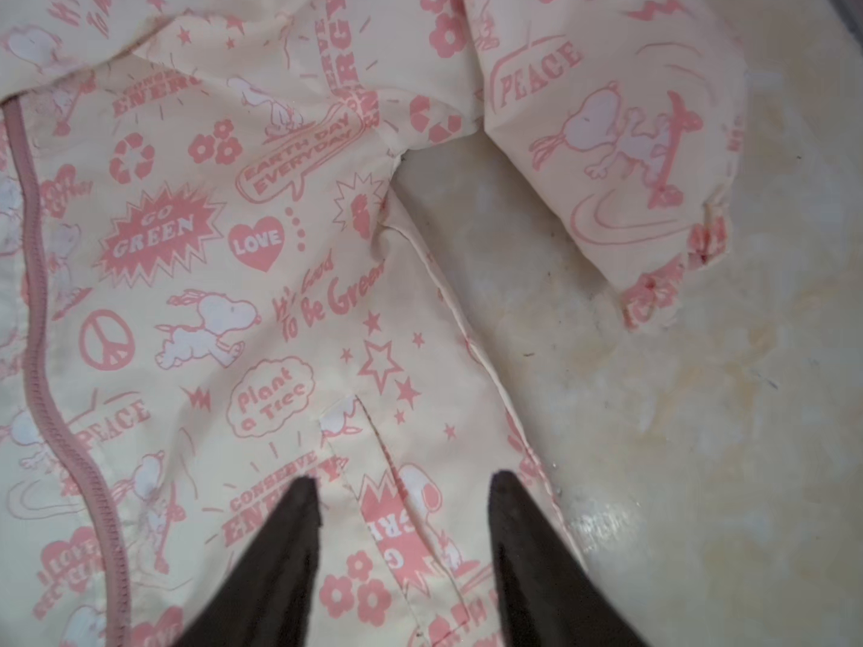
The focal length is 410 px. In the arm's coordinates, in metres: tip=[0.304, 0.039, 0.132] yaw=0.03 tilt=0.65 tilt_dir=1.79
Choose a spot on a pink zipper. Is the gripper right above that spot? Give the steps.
Pink zipper: at (64, 444)
Going straight down, the gripper lands at: (431, 431)
Gap right in the picture: about -0.200 m
Gap up in the picture: about -0.013 m
Picture right, in the arm's axes = (cos(yaw), sin(yaw)) = (cos(0.03), sin(0.03)) = (1.000, 0.030)
Picture up, in the arm's axes = (-sin(yaw), cos(yaw)) = (-0.030, 1.000)
Move = gap right * picture right + gap up * picture up = -0.200 * (1.000, 0.030) + (-0.013) * (-0.030, 1.000) = (-0.200, -0.019) m
Goal = tip + move = (0.304, 0.039) + (-0.200, -0.019) = (0.104, 0.020) m
Distance to move = sqrt((-0.200)^2 + (-0.019)^2) = 0.201 m
Lined up (within 0.02 m)? 0.201 >= 0.02, so no
